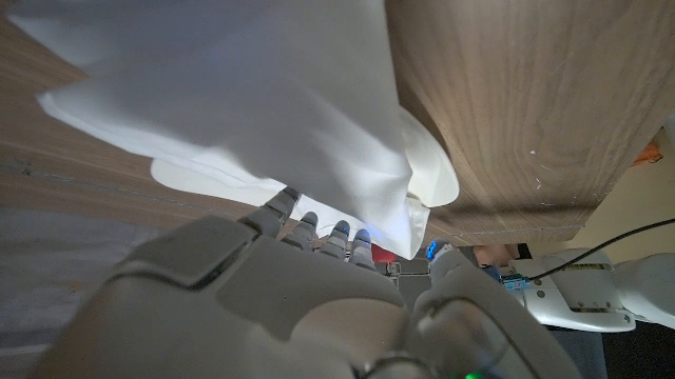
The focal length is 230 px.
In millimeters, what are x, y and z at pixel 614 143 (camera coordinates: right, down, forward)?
(203, -37, 175)

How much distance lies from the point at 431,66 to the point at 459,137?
71 mm

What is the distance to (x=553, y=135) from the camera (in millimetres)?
167

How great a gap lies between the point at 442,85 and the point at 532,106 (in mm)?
61

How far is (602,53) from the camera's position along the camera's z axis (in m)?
0.107

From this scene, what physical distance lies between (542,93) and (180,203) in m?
0.374

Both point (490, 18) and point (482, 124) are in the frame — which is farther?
point (482, 124)

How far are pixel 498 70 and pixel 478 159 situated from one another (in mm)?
96

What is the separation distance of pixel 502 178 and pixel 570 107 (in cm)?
10.4

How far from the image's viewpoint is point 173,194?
27.6 cm

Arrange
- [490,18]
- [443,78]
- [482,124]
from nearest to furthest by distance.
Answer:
1. [490,18]
2. [443,78]
3. [482,124]

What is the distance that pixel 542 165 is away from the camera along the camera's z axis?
210 mm

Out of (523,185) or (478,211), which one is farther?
(478,211)

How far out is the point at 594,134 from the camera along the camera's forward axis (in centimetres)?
16.5

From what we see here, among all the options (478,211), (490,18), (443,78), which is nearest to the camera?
(490,18)

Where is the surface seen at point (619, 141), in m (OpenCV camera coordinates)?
(0.204, -0.038, 0.173)

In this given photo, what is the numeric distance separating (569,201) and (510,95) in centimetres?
26.7

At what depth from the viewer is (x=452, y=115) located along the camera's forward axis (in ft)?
0.481

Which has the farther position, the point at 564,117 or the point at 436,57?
the point at 564,117

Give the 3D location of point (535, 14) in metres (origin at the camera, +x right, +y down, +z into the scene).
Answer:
(0.075, -0.066, 0.091)

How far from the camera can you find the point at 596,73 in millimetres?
117

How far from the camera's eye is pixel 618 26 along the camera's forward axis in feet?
0.312

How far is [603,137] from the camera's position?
0.553ft
